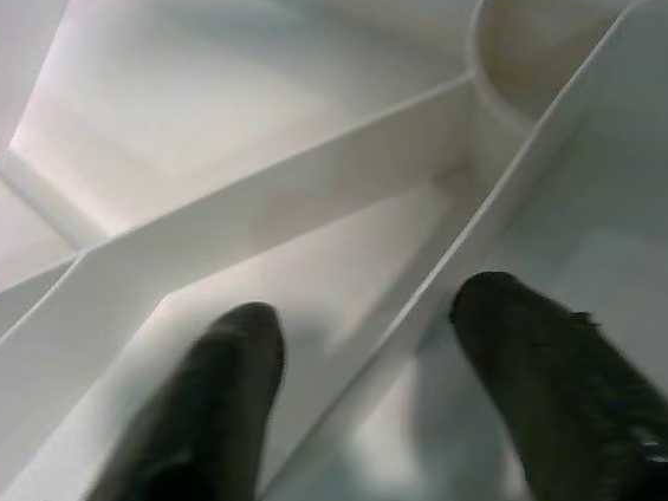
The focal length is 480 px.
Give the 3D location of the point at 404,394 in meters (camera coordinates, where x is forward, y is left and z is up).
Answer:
(0.109, -0.016, -0.033)

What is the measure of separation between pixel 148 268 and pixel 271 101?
0.063m

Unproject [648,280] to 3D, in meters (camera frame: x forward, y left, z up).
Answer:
(0.104, -0.069, -0.007)

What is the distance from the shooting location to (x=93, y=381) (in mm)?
138

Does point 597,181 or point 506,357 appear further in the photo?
point 597,181

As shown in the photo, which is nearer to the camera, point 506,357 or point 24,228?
point 506,357

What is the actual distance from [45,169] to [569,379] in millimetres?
167

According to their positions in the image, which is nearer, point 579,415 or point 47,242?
point 579,415

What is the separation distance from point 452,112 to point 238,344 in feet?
0.255

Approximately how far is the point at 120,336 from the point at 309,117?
3.42 inches

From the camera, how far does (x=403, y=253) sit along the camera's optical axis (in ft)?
0.398

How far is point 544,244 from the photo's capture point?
11.2 cm

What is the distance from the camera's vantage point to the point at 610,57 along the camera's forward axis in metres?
0.104

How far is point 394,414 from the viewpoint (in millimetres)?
108

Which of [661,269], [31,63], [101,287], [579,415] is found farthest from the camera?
[31,63]

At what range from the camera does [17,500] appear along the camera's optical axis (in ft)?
0.391

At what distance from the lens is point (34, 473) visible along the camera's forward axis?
0.392 ft

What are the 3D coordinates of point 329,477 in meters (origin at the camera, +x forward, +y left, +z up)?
(0.106, 0.001, -0.051)

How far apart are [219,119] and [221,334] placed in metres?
0.091

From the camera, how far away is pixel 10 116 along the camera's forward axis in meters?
0.174

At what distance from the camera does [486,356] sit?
3.39 inches

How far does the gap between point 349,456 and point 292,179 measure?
6.9cm

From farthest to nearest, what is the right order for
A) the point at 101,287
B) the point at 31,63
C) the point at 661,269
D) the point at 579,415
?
the point at 31,63 > the point at 101,287 > the point at 661,269 > the point at 579,415
